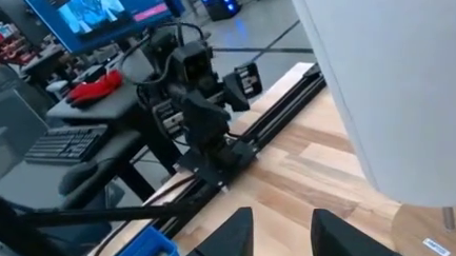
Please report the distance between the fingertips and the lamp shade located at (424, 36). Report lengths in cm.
16.7
